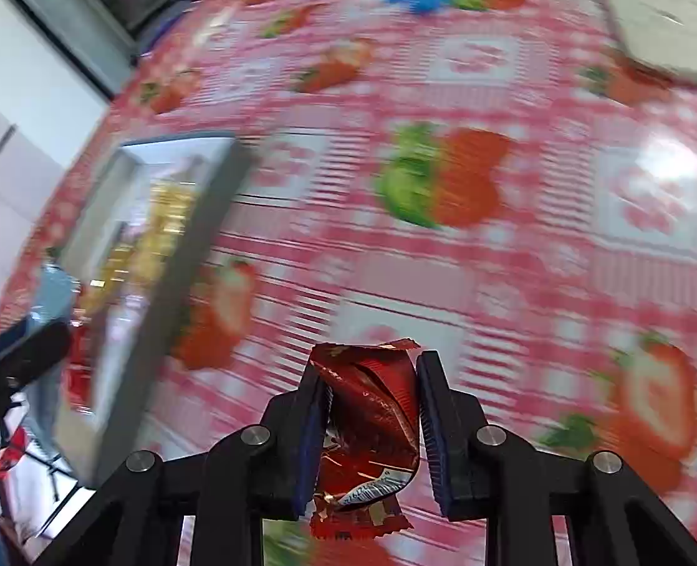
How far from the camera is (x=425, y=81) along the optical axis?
260mm

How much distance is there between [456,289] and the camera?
0.191 meters

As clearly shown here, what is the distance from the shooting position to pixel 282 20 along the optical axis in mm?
413

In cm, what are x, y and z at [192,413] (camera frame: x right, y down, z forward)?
(-10.1, 8.5, 22.4)

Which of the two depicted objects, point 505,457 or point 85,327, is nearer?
point 505,457

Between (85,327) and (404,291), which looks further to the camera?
(85,327)

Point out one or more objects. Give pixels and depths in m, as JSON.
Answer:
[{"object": "tray", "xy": [207, 224], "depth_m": 0.262}, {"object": "crumpled red snack packet", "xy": [370, 418], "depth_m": 0.100}]

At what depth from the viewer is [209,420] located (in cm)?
21.7

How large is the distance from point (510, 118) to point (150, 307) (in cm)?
26.7

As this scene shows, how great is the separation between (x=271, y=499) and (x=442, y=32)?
0.352 metres

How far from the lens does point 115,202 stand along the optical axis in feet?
1.210

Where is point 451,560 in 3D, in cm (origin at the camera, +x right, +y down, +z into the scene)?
(4.4, 12.8, 13.8)

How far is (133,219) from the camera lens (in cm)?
29.8

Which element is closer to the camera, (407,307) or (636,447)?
(636,447)

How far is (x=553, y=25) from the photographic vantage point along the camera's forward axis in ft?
0.775

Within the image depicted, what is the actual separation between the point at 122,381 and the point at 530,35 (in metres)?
0.400

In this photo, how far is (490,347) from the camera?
0.172 meters

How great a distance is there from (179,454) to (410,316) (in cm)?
17.2
